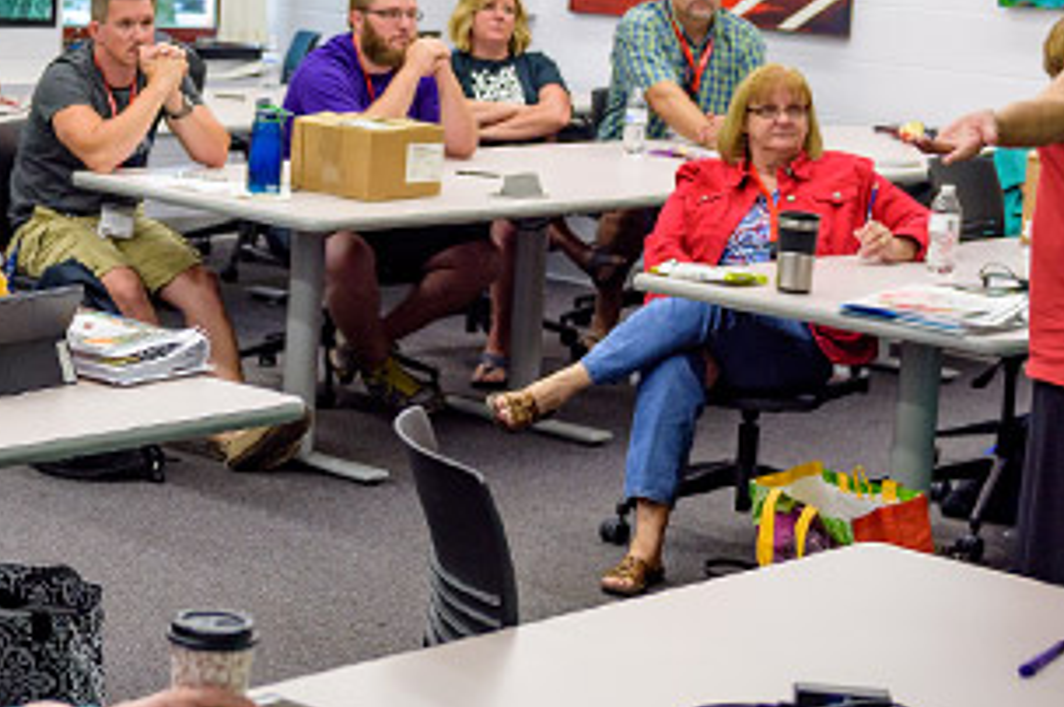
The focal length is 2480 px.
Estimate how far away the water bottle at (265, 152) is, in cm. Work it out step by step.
Opposite edges: (275, 103), (257, 194)
Real size ≈ 23.9 cm
Apparent size = √((275 - 257)² + (194 - 103)²) = 93 px
Depth = focal length × real size / apparent size = 2480 × 23.9 / 93 = 637.3 cm
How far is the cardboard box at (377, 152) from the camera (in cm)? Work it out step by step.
Opposite edges: (290, 152), (444, 166)
Real size ≈ 39.6 cm
Apparent size = √((444 - 290)² + (166 - 152)²) = 155 px
Depth = focal length × real size / apparent size = 2480 × 39.6 / 155 = 633.6 cm
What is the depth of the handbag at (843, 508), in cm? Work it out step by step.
Opposite edges: (752, 516), (928, 504)
Real size ≈ 35.2 cm
Apparent size = √((928 - 752)² + (516 - 504)²) = 176 px
Depth = focal length × real size / apparent size = 2480 × 35.2 / 176 = 496.0 cm
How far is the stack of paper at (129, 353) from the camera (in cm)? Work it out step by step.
Opposite edges: (66, 341), (210, 368)
Real size ≈ 24.3 cm
Apparent size = √((210 - 66)² + (368 - 341)²) = 147 px
Depth = focal length × real size / apparent size = 2480 × 24.3 / 147 = 410.0 cm
